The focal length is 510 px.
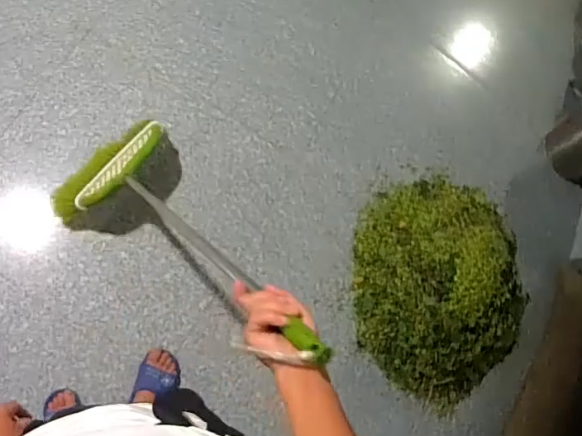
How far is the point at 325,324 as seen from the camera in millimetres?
1547

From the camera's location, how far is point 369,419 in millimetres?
1646

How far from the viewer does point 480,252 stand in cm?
151.4

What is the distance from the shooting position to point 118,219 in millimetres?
1440

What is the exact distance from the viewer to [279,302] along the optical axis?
0.62 meters

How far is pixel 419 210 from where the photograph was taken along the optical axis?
1718 millimetres

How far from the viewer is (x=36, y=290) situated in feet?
4.26

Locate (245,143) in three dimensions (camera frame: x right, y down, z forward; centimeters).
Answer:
(-14.0, -23.4, 159.9)

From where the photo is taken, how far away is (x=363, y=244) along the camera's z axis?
1.66 meters

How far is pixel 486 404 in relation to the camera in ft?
5.65
